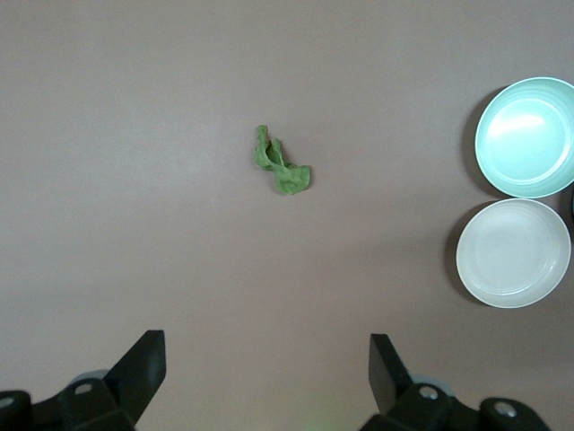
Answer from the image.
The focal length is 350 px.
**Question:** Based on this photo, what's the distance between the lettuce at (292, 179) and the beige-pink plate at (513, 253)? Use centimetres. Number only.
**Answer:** 41.9

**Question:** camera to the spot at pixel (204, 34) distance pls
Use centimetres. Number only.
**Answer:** 58.5

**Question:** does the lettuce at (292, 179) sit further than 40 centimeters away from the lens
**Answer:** yep

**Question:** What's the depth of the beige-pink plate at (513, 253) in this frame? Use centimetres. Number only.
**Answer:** 62.0

